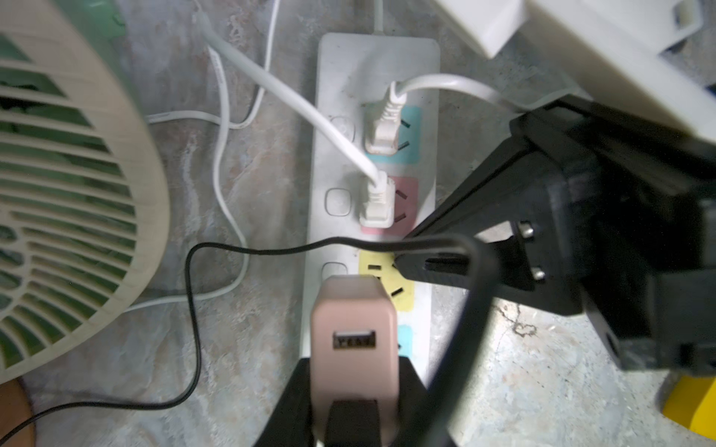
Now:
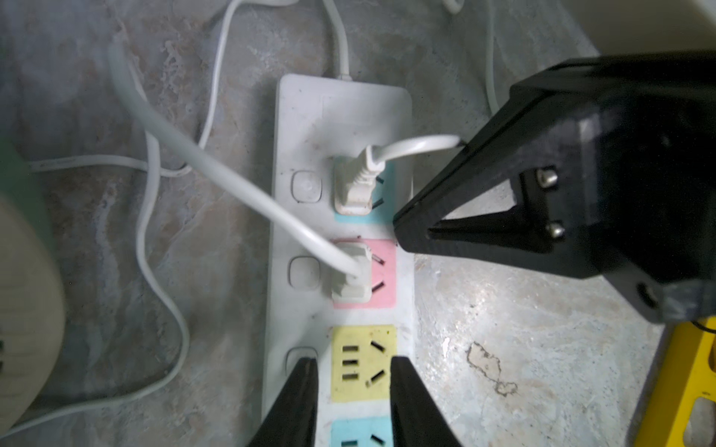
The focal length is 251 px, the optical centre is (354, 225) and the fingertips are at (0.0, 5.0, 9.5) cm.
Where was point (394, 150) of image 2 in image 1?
[416, 82]
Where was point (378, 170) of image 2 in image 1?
[401, 103]
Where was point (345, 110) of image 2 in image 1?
[378, 63]
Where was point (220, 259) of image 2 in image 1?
[272, 197]
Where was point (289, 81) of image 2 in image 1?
[328, 38]
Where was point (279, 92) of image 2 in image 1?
[320, 49]
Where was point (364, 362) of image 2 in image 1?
[386, 279]
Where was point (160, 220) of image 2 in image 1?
[227, 163]
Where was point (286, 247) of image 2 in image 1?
[323, 179]
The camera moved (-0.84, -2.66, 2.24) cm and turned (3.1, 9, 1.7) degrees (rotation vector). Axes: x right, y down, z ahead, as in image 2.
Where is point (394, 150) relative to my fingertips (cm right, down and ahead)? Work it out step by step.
In image 1: (416, 82)
Lens distortion: small, but non-square pixels can throw off triangulation
Estimated depth ~ 10.4 cm
Right of the camera ~ 1.7 cm
Down from the camera ~ -2.9 cm
Offset = (right, down, depth) - fingertips = (1.7, -2.9, 10.4) - (0.0, 5.0, 9.5) = (1.7, -7.9, 0.9) cm
Between the fingers? no
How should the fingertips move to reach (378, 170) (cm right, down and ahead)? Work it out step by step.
In image 1: (401, 103)
Lens distortion: small, but non-square pixels can throw off triangulation
Estimated depth ~ 10.9 cm
Right of the camera ~ 1.1 cm
Down from the camera ~ -2.2 cm
Offset = (right, down, depth) - fingertips = (1.1, -2.2, 10.9) - (0.0, 5.0, 9.5) = (1.1, -7.2, 1.4) cm
Between the fingers? no
